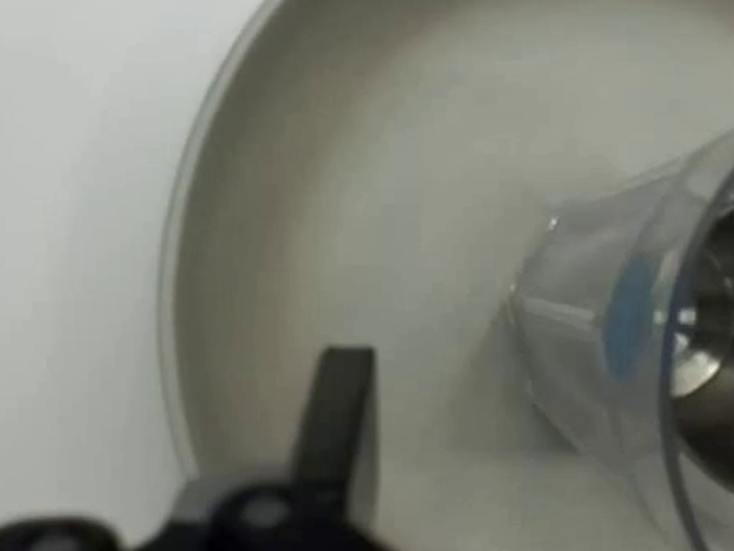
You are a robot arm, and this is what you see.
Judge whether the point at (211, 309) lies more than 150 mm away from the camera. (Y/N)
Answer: Y
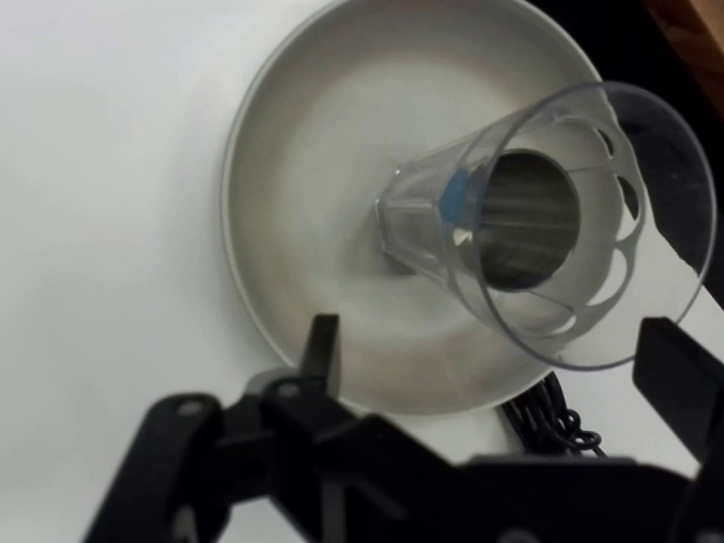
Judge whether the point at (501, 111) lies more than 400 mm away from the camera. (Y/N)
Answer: N
